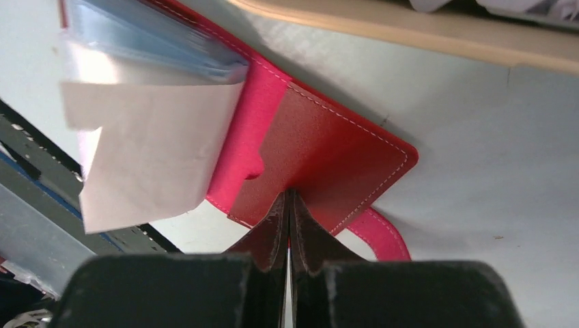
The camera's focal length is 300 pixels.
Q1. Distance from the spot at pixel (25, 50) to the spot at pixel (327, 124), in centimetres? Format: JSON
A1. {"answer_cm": 17.1}

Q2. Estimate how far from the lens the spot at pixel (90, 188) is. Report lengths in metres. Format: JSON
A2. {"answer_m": 0.117}

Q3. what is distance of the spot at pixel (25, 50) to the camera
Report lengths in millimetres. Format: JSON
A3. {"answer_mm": 159}

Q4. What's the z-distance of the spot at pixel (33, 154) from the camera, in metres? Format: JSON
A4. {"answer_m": 0.229}

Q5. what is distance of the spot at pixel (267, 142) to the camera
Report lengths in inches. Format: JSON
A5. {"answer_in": 5.3}

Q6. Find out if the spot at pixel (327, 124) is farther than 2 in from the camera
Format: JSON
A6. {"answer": true}

